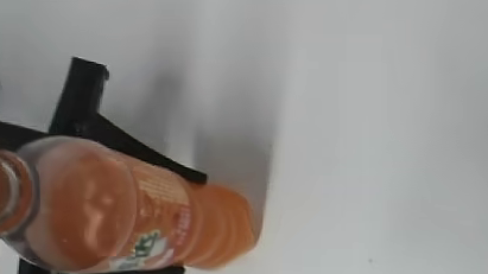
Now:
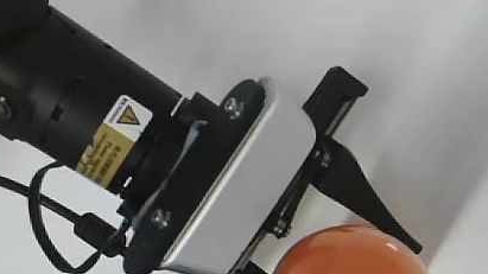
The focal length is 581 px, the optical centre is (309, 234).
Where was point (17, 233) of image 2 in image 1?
out of view
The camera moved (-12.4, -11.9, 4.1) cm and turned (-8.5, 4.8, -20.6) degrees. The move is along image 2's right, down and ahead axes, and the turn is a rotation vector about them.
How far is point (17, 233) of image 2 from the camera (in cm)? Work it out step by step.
Match in image 1: out of view, so can't triangulate
Depth by eye: about 42.0 cm
